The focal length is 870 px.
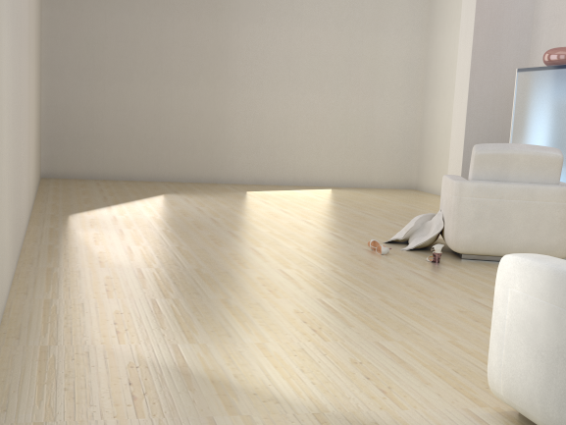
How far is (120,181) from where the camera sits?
38.9ft

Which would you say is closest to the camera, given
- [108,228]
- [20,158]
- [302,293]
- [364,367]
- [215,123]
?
[364,367]

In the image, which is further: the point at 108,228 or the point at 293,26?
the point at 293,26

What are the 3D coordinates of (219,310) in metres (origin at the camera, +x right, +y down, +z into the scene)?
(-0.32, 0.49, 4.31)

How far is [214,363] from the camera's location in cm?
338

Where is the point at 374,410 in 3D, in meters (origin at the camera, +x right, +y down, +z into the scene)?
(0.31, 0.67, 2.92)

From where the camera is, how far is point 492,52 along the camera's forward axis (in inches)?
386

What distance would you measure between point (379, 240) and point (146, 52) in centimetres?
587

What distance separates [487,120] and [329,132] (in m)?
3.17

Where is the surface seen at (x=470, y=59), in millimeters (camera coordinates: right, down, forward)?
(2071, -1686, 9783)

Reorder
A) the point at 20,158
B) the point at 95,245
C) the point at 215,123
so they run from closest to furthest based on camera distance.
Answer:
the point at 20,158, the point at 95,245, the point at 215,123

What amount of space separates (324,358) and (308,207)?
6.10m

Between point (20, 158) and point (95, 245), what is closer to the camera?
point (20, 158)

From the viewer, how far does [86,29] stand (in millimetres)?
11631

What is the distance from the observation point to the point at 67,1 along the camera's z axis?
454 inches

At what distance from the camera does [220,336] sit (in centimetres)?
381

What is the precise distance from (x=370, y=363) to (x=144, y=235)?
3647 mm

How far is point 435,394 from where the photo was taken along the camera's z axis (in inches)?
124

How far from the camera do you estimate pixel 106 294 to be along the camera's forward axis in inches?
179

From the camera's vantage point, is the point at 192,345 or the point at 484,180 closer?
the point at 192,345

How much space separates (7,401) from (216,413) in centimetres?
69

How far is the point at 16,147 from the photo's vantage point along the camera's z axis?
5101 millimetres

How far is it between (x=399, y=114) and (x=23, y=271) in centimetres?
860
